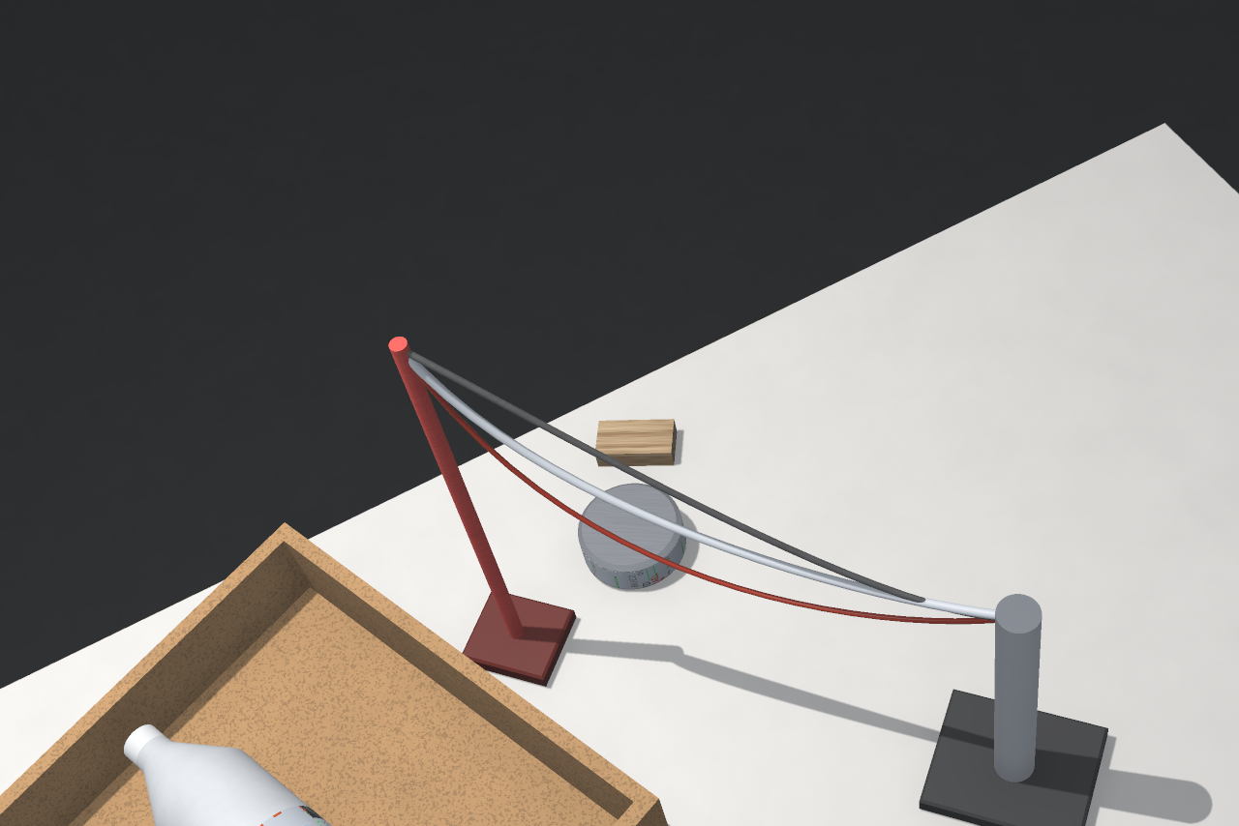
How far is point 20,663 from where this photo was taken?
2.586 meters

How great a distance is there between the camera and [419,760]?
1393mm

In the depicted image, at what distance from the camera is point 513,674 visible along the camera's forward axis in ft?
4.657

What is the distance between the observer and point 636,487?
147.4 cm

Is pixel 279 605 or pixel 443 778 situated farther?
pixel 279 605

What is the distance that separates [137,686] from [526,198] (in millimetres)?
1694

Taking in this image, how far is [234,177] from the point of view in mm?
3121

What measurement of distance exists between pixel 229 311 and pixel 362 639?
5.131 ft

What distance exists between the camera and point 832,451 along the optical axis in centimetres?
150.7

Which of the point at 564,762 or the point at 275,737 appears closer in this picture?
the point at 564,762

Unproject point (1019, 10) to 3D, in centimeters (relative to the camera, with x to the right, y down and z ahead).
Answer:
(67.6, -68.1, 305.6)

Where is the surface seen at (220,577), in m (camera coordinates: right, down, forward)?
(-0.578, 0.239, 2.620)

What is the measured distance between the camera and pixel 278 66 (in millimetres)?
3278

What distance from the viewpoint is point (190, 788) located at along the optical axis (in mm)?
1311

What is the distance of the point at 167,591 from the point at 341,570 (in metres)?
1.280

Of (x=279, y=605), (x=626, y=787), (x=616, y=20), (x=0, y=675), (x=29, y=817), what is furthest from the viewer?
(x=616, y=20)

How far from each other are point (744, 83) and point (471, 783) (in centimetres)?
190.7

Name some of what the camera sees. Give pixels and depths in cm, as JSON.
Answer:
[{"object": "block", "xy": [638, 441], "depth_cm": 152.3}]
